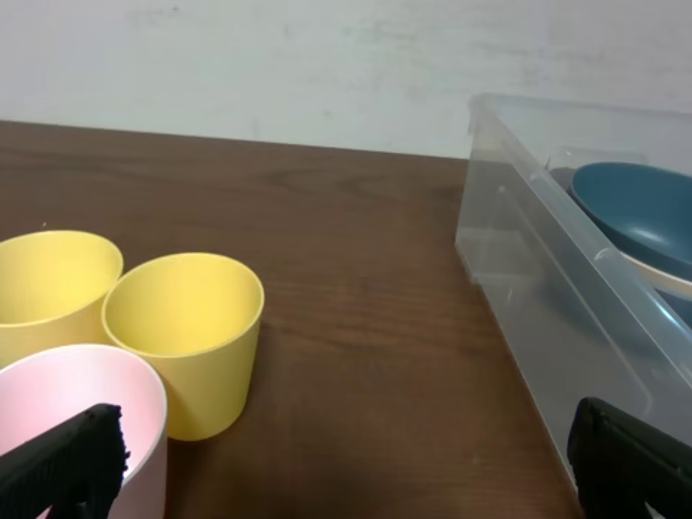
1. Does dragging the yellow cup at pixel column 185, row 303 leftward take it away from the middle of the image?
Yes
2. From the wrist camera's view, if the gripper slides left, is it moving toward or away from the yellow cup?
Toward
